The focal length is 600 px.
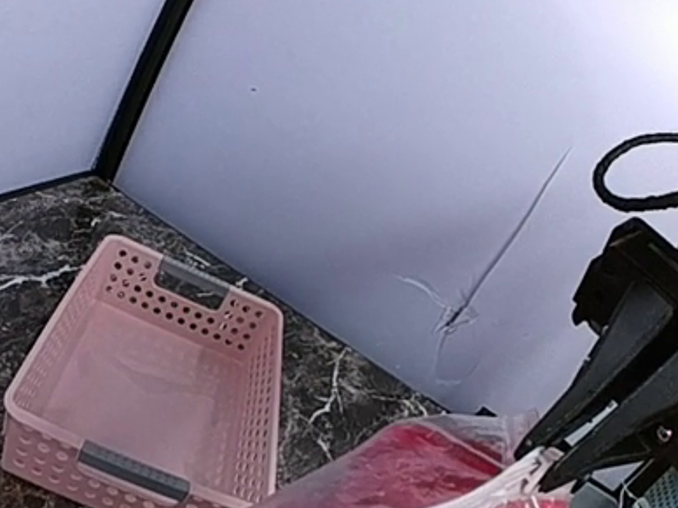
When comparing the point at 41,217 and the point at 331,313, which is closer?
the point at 41,217

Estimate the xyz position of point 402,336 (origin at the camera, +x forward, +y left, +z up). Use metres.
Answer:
(0.894, -0.096, -0.123)

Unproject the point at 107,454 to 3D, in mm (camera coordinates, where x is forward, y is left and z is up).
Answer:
(367, 156, -135)

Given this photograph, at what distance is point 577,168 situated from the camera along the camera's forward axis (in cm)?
76.9

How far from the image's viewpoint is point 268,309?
64.8cm

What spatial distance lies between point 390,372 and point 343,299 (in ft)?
0.45

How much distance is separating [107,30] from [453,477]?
0.76 metres

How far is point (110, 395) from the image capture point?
0.52 m

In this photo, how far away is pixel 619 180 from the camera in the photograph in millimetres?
759

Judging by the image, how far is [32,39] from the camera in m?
0.62

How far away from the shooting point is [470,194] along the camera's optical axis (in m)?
0.82

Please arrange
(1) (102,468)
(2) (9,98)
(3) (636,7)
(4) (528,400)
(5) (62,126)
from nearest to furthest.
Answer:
1. (1) (102,468)
2. (2) (9,98)
3. (3) (636,7)
4. (5) (62,126)
5. (4) (528,400)

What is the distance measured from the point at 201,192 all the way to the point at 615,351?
79.9cm

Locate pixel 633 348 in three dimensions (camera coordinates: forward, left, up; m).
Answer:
(0.195, -0.105, -0.032)

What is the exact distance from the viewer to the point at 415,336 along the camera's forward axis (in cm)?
89.0

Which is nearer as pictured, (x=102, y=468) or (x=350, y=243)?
(x=102, y=468)

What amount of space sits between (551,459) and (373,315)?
0.71 metres

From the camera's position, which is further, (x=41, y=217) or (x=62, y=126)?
(x=62, y=126)

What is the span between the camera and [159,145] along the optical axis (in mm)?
921

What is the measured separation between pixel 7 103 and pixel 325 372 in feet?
1.73

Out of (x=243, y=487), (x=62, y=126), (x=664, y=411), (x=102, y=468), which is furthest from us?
(x=62, y=126)

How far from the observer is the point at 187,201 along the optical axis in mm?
931

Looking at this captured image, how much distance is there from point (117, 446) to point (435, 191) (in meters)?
0.54
